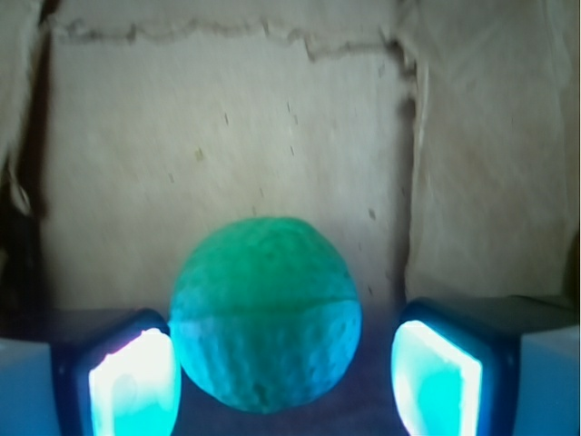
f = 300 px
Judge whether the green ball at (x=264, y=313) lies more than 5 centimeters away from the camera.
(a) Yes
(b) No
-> (a) Yes
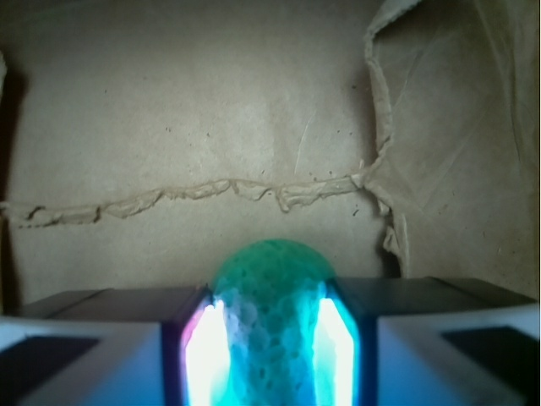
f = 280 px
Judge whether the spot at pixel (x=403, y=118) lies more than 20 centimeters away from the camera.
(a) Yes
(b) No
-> (b) No
